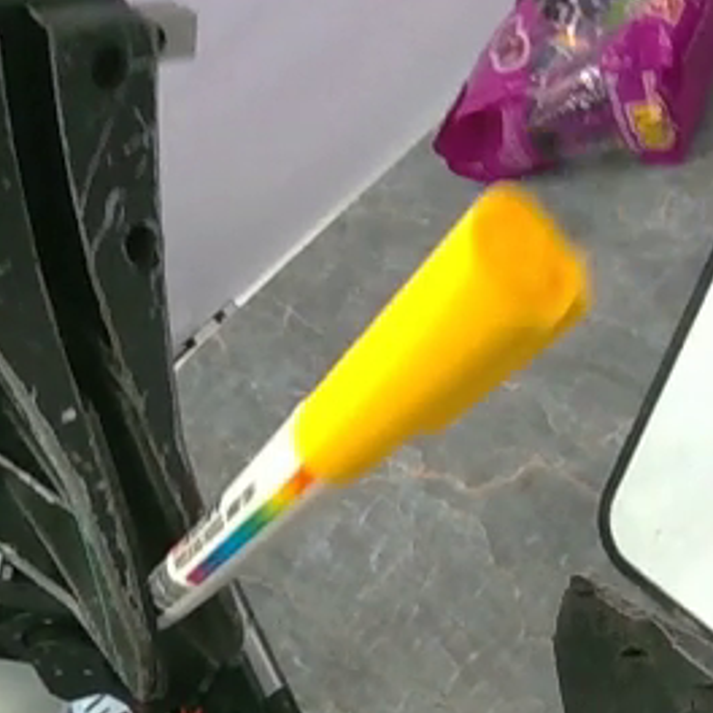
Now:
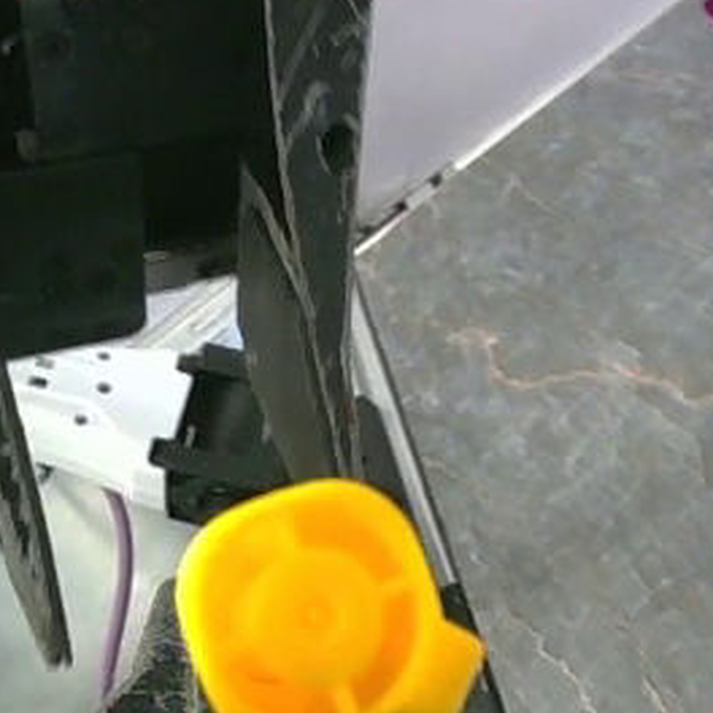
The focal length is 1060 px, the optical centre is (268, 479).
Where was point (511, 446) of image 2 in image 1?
[318, 552]
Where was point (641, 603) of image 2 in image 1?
[453, 679]
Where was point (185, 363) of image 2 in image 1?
out of view
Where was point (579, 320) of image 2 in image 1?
hidden
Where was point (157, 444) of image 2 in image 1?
out of view
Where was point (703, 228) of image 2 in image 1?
hidden
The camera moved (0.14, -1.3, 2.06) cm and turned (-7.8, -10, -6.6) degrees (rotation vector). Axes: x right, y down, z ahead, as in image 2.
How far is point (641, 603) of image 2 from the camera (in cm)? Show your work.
Same point in image 1: (453, 679)
Lens distortion: small
Without the rotation = (453, 679) rotated by (7.8, 10, 6.6) degrees = (629, 569)
Disparity in y = 569 - 603 = -34 px
Pixels from centre = 569 - 479 = 90 px
Depth = (focal length * move down - pixels from centre * move ahead) / disparity = (1060 * (-1.3) - 90 * 2.06) / (-34) = (-1378 - 185.4) / (-34) = -1563.4 / (-34) = 46.0 cm
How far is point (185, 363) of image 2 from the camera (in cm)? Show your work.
Same point in image 1: out of view, so can't triangulate
Depth ≈ 48.6 cm
